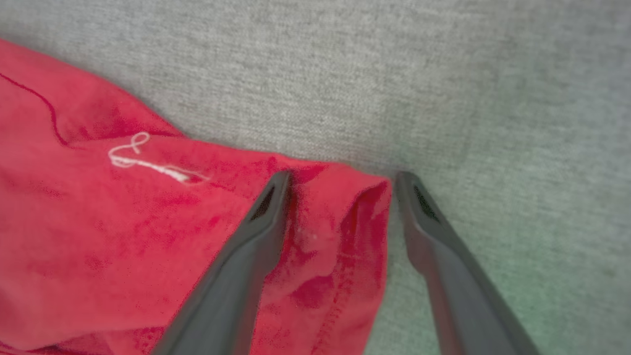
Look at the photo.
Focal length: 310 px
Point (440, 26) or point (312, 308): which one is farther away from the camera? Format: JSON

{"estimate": "point (312, 308)"}

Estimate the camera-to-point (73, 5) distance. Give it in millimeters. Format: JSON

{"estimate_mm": 116}

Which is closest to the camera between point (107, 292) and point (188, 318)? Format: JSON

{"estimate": "point (188, 318)"}

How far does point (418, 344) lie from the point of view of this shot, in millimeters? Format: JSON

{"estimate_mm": 100}

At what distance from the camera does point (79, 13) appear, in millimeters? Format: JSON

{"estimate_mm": 116}

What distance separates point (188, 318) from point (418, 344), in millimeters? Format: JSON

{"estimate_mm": 75}

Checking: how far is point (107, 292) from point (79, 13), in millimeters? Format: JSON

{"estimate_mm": 108}

